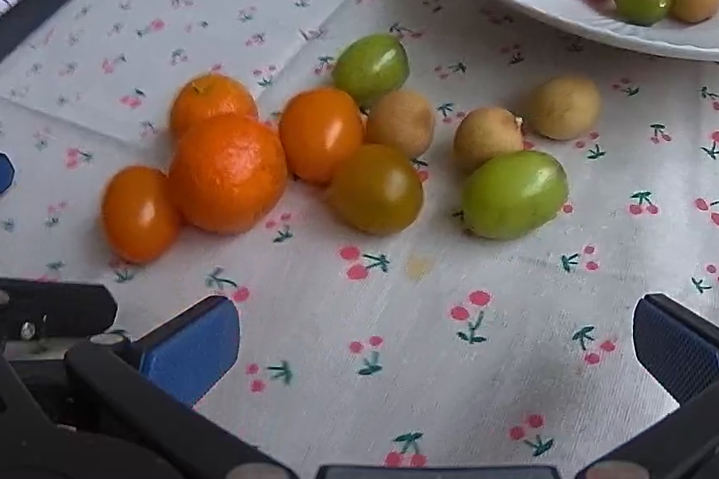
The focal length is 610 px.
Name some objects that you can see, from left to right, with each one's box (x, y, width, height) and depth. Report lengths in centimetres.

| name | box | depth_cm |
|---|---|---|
| orange cherry tomato | [101, 166, 81, 98] | 19.0 |
| orange cherry tomato | [279, 87, 85, 98] | 21.4 |
| brownish green tomato | [328, 144, 96, 91] | 19.5 |
| green tomato | [333, 33, 77, 75] | 24.4 |
| small tan round fruit | [366, 89, 69, 69] | 22.0 |
| small tan round fruit | [453, 107, 70, 66] | 21.0 |
| green tomato | [462, 151, 106, 89] | 19.1 |
| small tan round fruit | [526, 76, 75, 65] | 22.2 |

